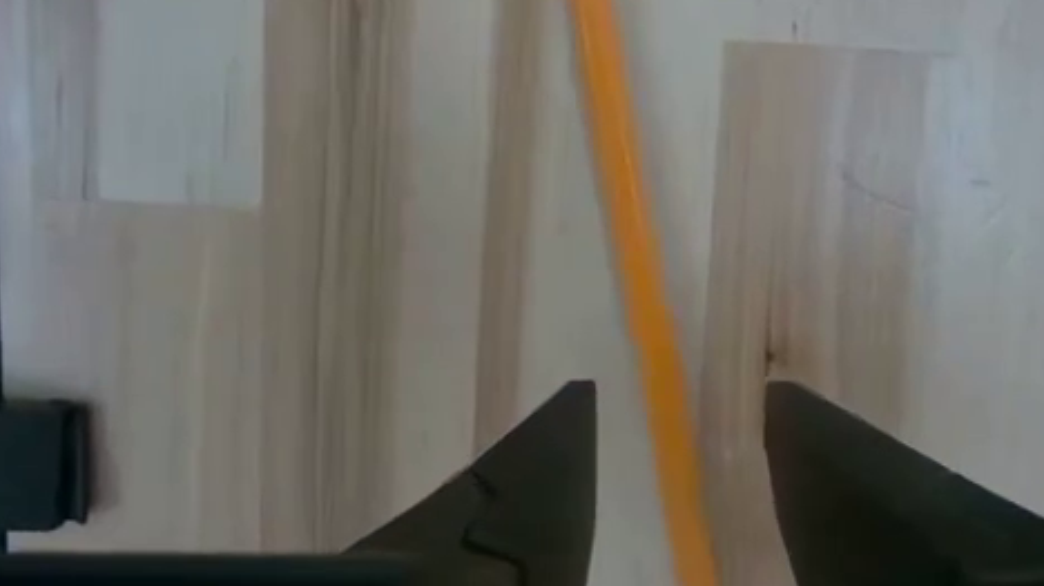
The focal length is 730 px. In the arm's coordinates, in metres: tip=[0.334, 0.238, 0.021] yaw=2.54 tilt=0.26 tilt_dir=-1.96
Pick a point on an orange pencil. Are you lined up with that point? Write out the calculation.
Orange pencil: at (634, 301)
Going straight down, the gripper lands at: (682, 366)
Offset right in the picture ≈ -0.008 m
Offset up in the picture ≈ 0.012 m
Picture right, in the arm's axes = (cos(yaw), sin(yaw)) = (cos(2.54), sin(2.54)) = (-0.824, 0.566)
Picture up, in the arm's axes = (-sin(yaw), cos(yaw)) = (-0.566, -0.824)
Move = offset right × picture right + offset up × picture up = -0.008 × (-0.824, 0.566) + 0.012 × (-0.566, -0.824) = (0.000, -0.014) m
New position = tip + move = (0.334, 0.238) + (0.000, -0.014) = (0.334, 0.224) m
Length of the move = √(0.000² + (-0.014)²) = 0.014 m
Lined up (within 0.02 m)? 0.014 < 0.02, so yes
